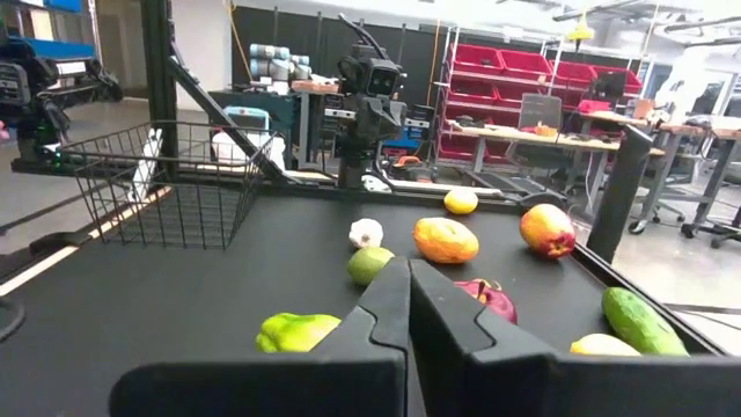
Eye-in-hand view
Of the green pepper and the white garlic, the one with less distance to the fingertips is the green pepper.
